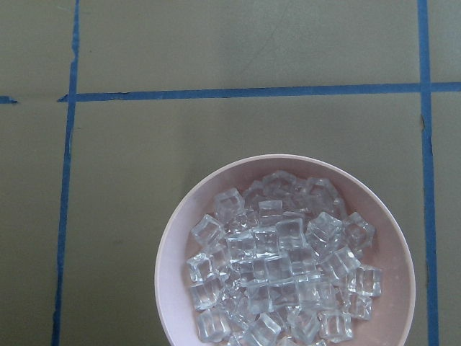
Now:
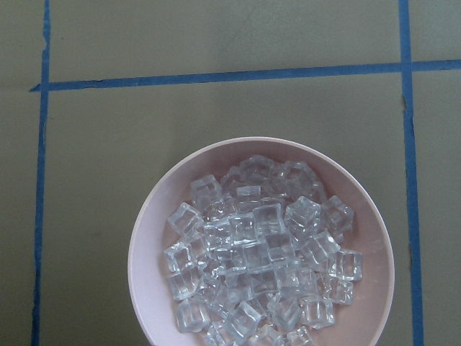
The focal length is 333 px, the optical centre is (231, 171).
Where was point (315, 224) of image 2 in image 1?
[336, 240]
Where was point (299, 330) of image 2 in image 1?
[318, 343]
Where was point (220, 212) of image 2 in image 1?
[243, 225]
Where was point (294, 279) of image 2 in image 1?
[315, 293]
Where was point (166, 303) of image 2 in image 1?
[188, 312]
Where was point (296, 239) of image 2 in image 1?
[316, 254]
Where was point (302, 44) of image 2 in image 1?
[324, 63]
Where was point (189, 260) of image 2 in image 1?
[211, 271]
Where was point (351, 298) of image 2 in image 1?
[369, 314]
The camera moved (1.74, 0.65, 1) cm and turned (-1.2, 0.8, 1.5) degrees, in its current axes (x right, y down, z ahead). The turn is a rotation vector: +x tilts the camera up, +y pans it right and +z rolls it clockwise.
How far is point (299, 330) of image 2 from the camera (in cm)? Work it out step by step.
Match in image 1: (318, 343)
Lens distortion: small
With the camera's turn undone = (318, 343) rotated by (1.2, -0.8, -1.5) degrees = (316, 331)
Disparity in x = 316 - 299 = 17 px
Pixels from centre = 316 - 231 = 85 px
Depth = (focal length * move right - pixels from centre * move ahead) / disparity = (333 * 1.74 - 85 * 1) / 17 = (579.42 - 85) / 17 = 494.42 / 17 = 29.1 cm
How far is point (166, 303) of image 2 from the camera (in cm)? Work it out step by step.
Match in image 1: (188, 312)
Lens distortion: small
With the camera's turn undone = (188, 312) rotated by (1.2, -0.8, -1.5) degrees = (187, 305)
Disparity in x = 187 - 166 = 21 px
Pixels from centre = 187 - 231 = -44 px
Depth = (focal length * move right - pixels from centre * move ahead) / disparity = (333 * 1.74 - (-44) * 1) / 21 = (579.42 - (-44)) / 21 = 623.42 / 21 = 29.7 cm
